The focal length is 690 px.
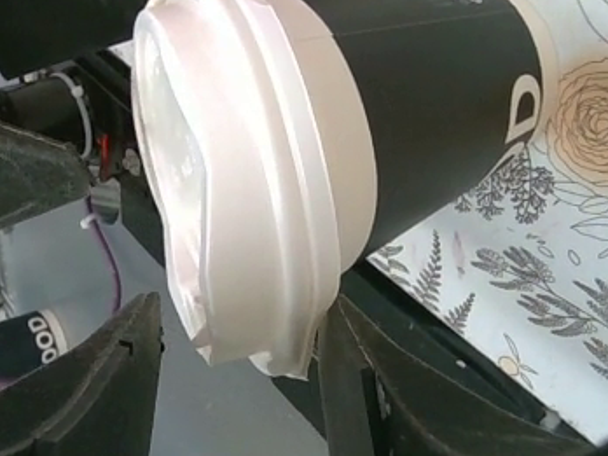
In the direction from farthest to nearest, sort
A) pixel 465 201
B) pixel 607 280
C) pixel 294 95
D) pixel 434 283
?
pixel 434 283, pixel 465 201, pixel 607 280, pixel 294 95

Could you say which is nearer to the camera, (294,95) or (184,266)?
(294,95)

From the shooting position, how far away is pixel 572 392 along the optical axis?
0.25 metres

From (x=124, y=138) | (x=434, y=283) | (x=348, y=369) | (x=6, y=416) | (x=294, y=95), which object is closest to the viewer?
(x=6, y=416)

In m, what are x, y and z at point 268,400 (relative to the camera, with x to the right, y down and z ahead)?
(-0.023, 0.110, 0.436)

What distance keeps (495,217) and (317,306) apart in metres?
0.13

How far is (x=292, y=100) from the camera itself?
0.13m

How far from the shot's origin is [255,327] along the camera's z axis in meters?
0.14

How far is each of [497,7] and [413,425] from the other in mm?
160

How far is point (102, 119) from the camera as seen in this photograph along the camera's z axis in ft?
1.55

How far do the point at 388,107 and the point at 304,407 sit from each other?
0.28 metres

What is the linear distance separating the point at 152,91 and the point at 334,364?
0.247ft

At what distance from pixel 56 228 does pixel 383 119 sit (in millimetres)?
575

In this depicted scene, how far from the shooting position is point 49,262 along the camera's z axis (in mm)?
722

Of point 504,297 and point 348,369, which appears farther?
point 504,297

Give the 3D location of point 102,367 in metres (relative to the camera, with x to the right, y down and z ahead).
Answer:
(-0.029, 0.020, 0.097)

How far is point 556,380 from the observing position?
257 mm

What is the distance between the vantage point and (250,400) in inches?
17.98

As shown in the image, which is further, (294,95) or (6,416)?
(294,95)

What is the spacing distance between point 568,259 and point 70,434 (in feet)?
0.66

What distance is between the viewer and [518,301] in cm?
25.9

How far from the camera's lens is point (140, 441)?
0.12 meters

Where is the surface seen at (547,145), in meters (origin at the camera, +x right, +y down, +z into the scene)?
(0.078, -0.027, 0.229)
